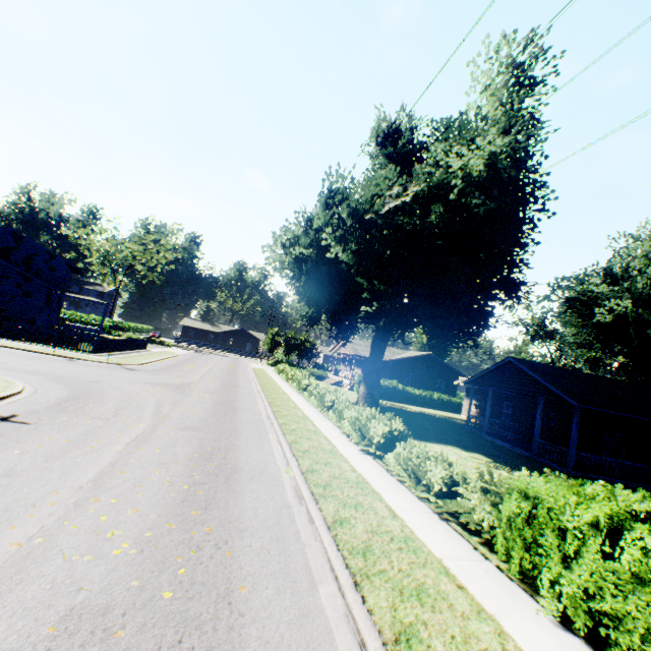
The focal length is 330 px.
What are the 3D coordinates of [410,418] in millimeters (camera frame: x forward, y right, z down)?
(25531, 6662, 7300)

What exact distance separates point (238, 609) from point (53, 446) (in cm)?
634

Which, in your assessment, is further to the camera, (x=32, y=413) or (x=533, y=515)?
(x=32, y=413)

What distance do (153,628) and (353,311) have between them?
19.3m

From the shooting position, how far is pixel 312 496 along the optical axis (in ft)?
24.5

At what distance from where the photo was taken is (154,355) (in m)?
32.8

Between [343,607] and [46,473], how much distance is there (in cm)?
600

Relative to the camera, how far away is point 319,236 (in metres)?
24.2

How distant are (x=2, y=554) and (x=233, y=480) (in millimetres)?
4140

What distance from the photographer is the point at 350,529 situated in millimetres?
6344

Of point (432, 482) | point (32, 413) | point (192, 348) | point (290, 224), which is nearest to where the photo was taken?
point (432, 482)

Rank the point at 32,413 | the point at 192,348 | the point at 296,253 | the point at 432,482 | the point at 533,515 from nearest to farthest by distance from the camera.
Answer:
the point at 533,515
the point at 432,482
the point at 32,413
the point at 296,253
the point at 192,348

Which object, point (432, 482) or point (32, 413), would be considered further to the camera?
point (32, 413)

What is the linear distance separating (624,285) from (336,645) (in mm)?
36646

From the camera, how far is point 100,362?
21469mm

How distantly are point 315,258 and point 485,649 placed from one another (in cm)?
2171

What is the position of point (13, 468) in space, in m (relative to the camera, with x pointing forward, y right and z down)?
(6.21, -5.95, 2.73)

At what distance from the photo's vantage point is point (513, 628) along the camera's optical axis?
456 centimetres

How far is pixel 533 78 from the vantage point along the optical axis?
16953mm

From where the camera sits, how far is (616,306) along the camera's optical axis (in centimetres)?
2859

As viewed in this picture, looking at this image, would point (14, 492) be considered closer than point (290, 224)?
Yes

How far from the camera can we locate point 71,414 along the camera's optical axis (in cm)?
1005

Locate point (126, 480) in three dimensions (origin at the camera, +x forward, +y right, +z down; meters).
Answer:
(6.65, -4.06, 3.17)
